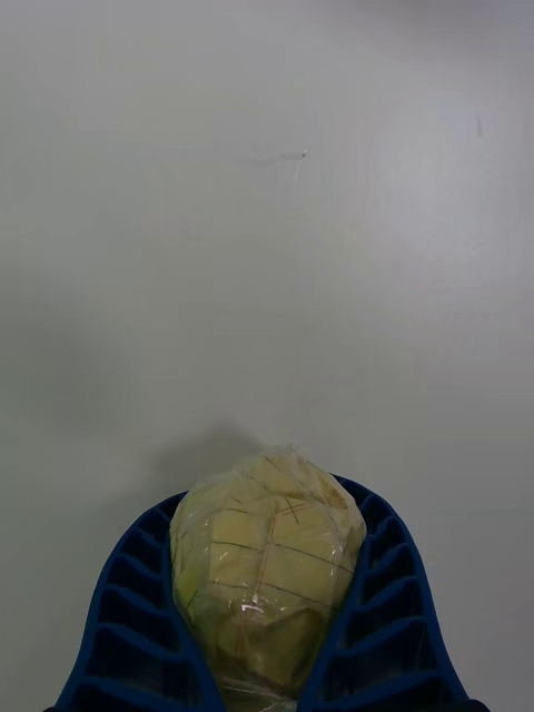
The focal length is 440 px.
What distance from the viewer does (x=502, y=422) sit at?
0.176 meters

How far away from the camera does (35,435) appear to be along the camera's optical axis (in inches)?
5.56

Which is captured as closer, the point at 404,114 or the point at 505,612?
the point at 505,612

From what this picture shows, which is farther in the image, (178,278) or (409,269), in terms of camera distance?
(409,269)

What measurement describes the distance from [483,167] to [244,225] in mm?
122

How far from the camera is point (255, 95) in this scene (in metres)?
0.188

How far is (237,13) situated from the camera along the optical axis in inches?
7.72

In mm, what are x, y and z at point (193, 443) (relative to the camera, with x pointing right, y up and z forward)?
(-25, -29, 151)

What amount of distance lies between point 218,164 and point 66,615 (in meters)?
0.169

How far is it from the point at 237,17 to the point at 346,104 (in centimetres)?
6.3

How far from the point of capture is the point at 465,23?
0.737 ft

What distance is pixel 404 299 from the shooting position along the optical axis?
0.180m

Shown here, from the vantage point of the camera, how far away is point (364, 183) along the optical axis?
7.46 inches

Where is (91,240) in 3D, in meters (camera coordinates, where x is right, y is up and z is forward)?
(-0.064, 0.043, 0.159)

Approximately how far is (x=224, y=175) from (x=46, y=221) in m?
0.070

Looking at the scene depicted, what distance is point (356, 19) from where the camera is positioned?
21.0 cm

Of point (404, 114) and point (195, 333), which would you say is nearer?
point (195, 333)
